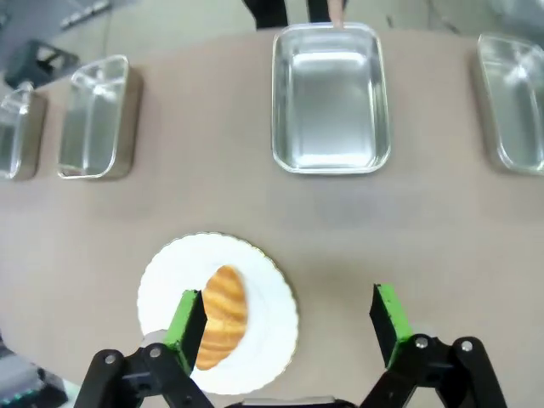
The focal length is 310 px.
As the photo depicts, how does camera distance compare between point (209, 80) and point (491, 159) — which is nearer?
point (491, 159)

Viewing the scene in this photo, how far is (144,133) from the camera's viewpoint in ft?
1.38

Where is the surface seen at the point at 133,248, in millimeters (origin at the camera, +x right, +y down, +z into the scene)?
(-202, 56, 414)

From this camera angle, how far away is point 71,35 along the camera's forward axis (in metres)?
1.67

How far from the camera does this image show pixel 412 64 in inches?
13.88

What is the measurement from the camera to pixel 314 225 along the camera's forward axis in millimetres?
367

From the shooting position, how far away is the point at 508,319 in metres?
0.31

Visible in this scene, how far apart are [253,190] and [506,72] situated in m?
0.41

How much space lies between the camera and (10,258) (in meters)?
0.48

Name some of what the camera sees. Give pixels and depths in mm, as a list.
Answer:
- bread (226, 305): 344 mm
- container (329, 99): 372 mm

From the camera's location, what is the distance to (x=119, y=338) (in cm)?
41.5

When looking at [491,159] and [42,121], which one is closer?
[491,159]

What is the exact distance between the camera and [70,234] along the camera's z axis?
1.451 ft

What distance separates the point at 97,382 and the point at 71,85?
492 mm

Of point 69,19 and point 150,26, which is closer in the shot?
point 150,26

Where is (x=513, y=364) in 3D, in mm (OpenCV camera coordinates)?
(345, 220, 298)

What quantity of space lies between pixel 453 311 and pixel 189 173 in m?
0.39

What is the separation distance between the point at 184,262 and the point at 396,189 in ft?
0.93
